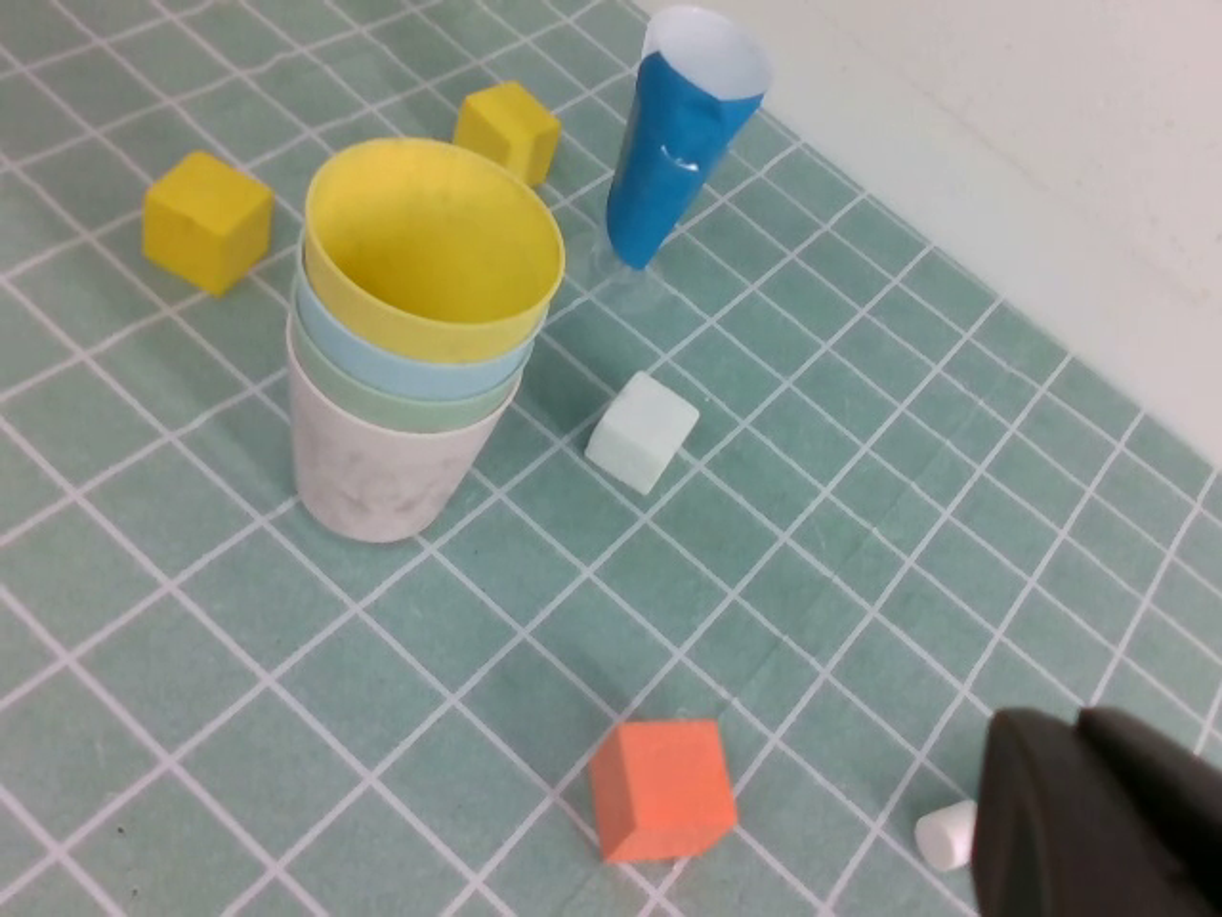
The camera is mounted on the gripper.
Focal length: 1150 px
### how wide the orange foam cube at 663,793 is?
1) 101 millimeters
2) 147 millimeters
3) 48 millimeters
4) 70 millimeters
3)

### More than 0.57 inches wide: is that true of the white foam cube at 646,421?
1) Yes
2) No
1)

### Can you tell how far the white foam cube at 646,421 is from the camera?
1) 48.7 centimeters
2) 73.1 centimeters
1)

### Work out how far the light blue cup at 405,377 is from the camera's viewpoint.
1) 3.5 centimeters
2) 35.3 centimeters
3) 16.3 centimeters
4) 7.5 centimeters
2)

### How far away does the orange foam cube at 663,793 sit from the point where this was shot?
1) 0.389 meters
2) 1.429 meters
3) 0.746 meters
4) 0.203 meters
1)

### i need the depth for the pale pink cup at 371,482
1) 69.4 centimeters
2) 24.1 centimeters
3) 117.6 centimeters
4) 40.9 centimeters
4)

